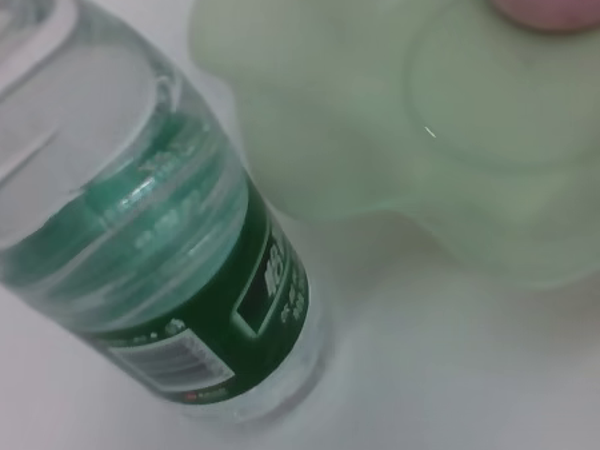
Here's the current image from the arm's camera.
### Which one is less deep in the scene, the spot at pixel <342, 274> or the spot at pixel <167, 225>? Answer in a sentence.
Comparing the spot at pixel <342, 274> and the spot at pixel <167, 225>, the smaller distance from the camera belongs to the spot at pixel <167, 225>.

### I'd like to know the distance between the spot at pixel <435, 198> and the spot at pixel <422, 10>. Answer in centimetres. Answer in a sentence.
From the spot at pixel <435, 198> to the spot at pixel <422, 10> it is 8cm.

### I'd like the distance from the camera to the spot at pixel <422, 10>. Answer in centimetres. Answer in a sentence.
From the viewpoint of this photo, the spot at pixel <422, 10> is 31cm away.

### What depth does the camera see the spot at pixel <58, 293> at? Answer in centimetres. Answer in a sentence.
The depth of the spot at pixel <58, 293> is 17cm.

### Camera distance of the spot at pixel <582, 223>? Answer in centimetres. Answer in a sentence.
From the lens, the spot at pixel <582, 223> is about 25cm away.

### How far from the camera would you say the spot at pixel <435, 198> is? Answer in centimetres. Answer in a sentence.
The camera is separated from the spot at pixel <435, 198> by 27cm.

